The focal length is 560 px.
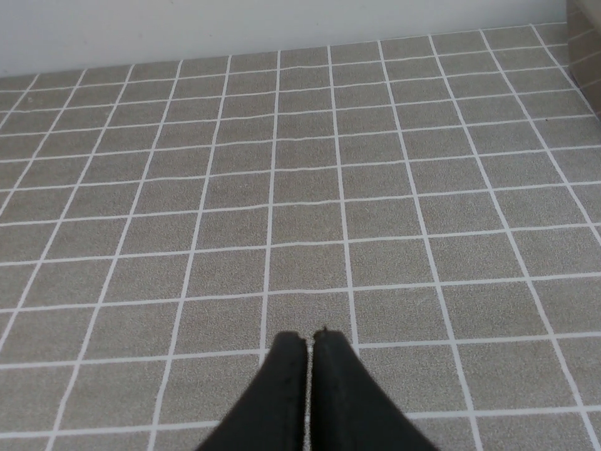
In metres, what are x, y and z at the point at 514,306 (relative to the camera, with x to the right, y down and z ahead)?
(0.111, 0.042, 0.295)

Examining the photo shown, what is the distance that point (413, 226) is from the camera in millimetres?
348

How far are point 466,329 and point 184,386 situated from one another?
5.62 inches

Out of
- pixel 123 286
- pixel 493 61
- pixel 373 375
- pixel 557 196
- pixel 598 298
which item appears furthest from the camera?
pixel 493 61

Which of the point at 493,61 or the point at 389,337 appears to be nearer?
the point at 389,337

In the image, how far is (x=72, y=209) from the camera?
0.387 m

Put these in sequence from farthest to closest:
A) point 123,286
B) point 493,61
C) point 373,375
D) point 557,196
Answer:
point 493,61, point 557,196, point 123,286, point 373,375

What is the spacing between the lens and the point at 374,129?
434mm

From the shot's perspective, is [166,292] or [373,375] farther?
[166,292]

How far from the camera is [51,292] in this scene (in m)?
0.328

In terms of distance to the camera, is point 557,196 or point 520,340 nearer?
point 520,340

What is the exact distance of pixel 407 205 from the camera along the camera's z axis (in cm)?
36.3

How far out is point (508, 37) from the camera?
0.535 m

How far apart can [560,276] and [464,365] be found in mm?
83

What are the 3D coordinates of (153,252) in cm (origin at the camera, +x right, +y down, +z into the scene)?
(-9.1, 1.7, 34.7)

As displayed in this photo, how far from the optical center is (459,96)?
0.461m

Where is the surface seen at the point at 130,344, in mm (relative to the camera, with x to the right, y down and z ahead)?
(-89, 62, 295)

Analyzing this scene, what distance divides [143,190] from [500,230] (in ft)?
0.784

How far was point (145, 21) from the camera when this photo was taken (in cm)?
53.6

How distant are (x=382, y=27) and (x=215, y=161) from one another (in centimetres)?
24.1

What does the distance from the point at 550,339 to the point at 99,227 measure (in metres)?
0.275

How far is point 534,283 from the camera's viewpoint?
1.003 feet

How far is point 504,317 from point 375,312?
6.5cm
